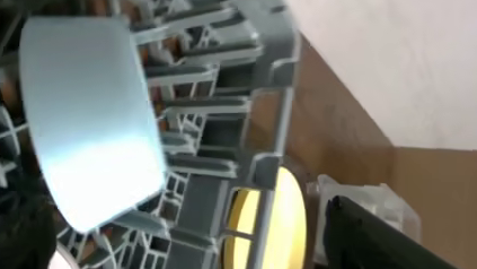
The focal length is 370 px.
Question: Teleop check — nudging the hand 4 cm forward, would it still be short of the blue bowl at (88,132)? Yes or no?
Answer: Yes

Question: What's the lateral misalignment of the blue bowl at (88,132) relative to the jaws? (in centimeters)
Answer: left by 4.2

